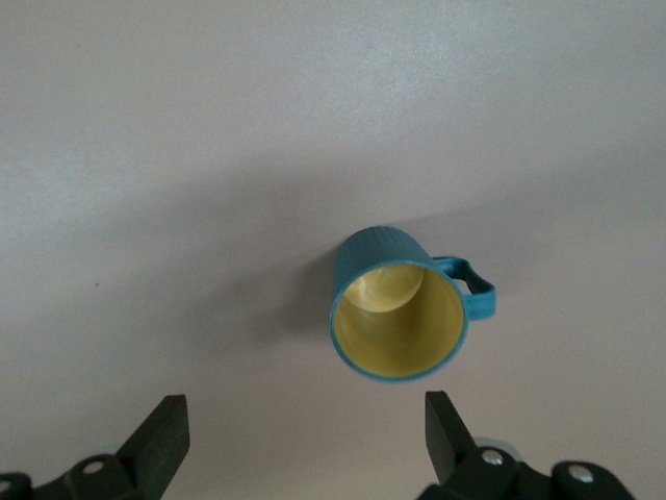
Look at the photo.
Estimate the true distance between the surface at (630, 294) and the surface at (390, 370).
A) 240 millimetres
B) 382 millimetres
A) 240 millimetres
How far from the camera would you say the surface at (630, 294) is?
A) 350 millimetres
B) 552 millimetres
A) 350 millimetres
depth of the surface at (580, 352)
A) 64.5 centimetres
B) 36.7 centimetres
B) 36.7 centimetres
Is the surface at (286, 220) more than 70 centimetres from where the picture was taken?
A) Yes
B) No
B) No
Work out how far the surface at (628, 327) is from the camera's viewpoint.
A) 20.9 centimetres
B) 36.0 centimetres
B) 36.0 centimetres
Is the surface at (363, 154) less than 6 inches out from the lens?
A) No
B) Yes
A) No
